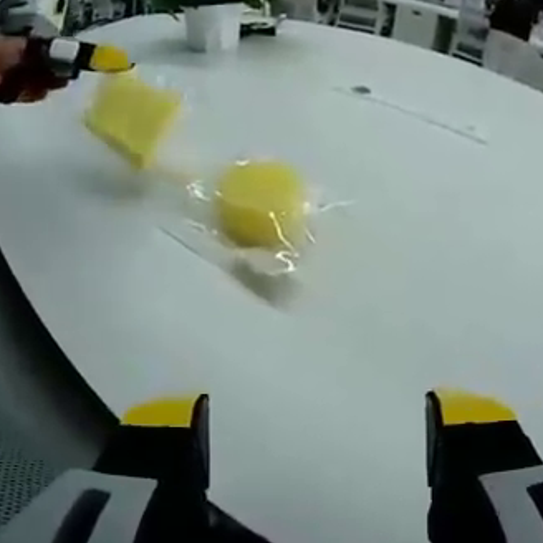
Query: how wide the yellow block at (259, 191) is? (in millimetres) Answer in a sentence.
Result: The yellow block at (259, 191) has a width of 75 millimetres.
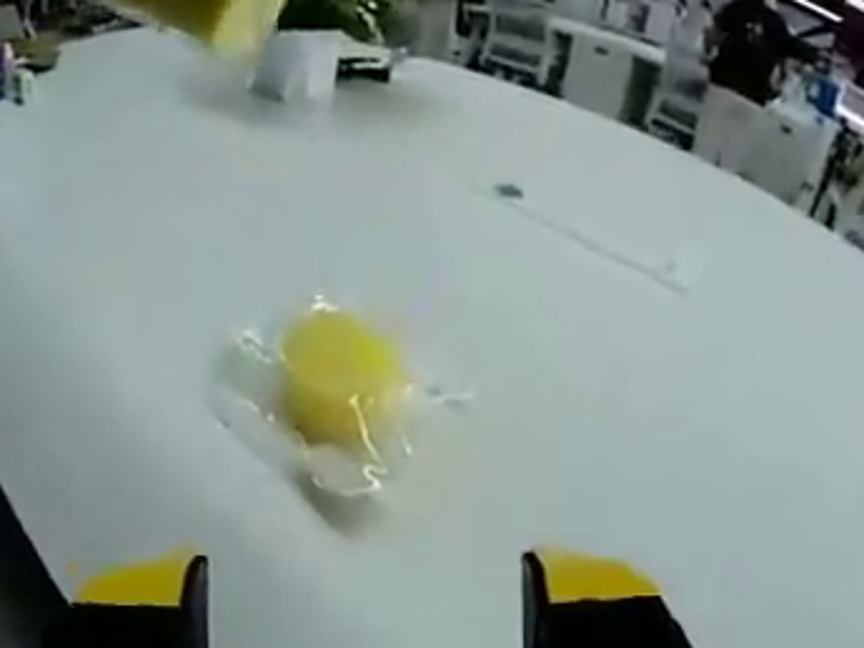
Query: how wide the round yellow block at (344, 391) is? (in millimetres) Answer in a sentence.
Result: The round yellow block at (344, 391) has a width of 73 millimetres.
